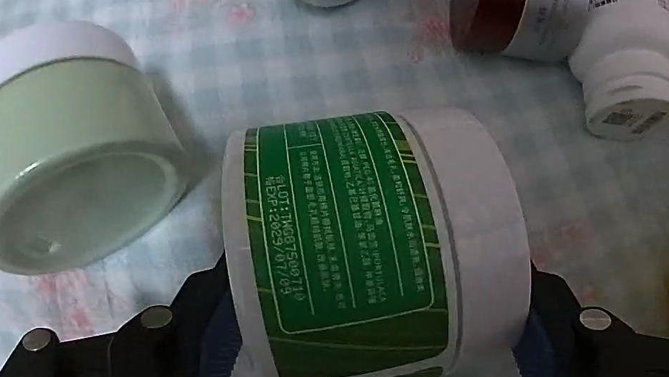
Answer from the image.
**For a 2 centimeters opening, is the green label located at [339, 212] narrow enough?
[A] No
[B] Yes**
A

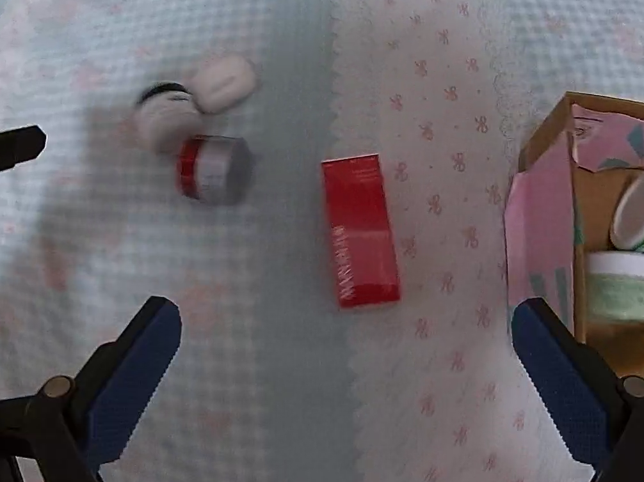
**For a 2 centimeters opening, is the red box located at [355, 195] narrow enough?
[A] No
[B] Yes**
A

